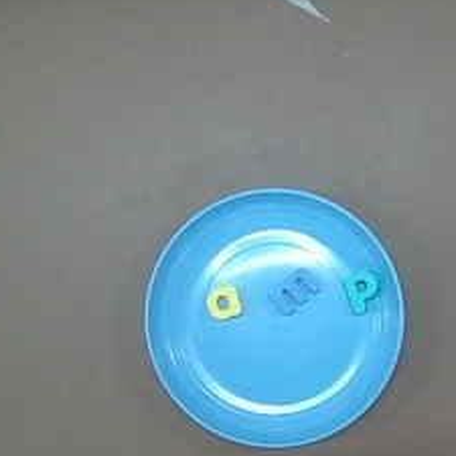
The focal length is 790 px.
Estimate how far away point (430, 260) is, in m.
0.62
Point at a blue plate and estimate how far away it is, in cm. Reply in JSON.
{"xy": [274, 298], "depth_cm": 61.4}
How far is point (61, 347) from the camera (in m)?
0.62
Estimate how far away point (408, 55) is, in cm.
61.9
